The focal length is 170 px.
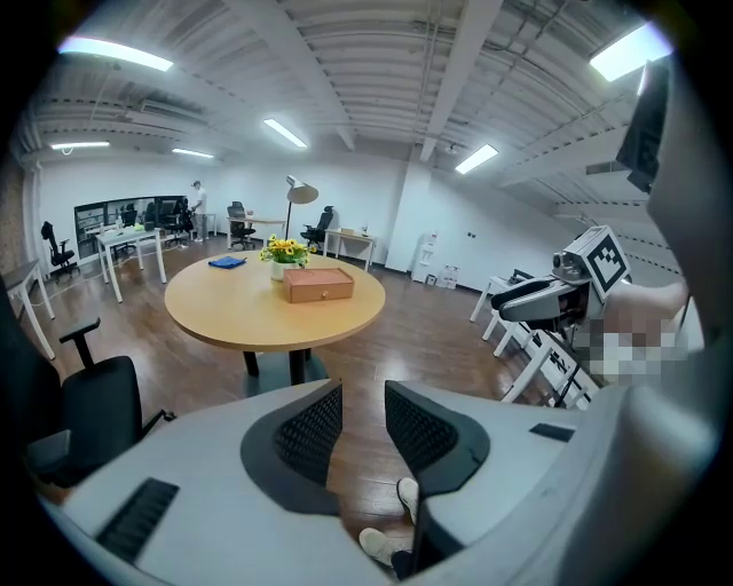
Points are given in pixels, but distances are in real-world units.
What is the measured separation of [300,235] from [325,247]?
0.83 meters

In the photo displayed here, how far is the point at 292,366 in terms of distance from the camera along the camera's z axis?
69.6 cm

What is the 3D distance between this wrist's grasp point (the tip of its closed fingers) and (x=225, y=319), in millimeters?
472

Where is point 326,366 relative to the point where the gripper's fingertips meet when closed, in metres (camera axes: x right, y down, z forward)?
(-0.281, 0.501, 1.023)

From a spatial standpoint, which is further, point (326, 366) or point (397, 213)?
point (397, 213)

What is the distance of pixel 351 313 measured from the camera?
563 mm

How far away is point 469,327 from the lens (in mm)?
2101

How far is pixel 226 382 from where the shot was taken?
79.9 cm

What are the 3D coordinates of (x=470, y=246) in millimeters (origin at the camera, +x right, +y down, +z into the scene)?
(2378, -947, 3544)

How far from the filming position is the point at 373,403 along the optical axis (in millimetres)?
941

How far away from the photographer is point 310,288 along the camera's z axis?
1.806 ft

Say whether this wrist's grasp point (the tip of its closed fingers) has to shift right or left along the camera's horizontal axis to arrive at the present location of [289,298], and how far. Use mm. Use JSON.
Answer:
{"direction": "left", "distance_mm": 256}

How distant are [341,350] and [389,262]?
283.7 cm

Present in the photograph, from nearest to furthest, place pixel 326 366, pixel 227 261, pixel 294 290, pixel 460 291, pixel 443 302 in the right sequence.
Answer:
pixel 294 290, pixel 227 261, pixel 326 366, pixel 443 302, pixel 460 291

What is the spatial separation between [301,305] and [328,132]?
418.0 cm

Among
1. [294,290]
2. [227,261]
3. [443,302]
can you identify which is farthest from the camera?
[443,302]

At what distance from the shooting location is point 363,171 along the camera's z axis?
3352 mm

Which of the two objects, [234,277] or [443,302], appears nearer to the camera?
[234,277]

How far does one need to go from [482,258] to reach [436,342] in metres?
3.04

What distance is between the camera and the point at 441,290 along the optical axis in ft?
11.13

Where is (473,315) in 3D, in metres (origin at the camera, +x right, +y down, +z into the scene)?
(1.559, 0.398, 2.254)

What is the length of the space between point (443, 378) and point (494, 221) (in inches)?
150.88

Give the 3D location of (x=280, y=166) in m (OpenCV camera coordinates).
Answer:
(-2.090, -2.964, 3.439)

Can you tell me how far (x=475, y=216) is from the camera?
10.914 feet

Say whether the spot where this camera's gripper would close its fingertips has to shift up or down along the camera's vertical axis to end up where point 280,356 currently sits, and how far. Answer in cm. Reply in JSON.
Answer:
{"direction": "down", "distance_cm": 43.0}

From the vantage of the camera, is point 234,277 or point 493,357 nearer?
point 234,277

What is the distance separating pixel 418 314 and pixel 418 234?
2.06 meters
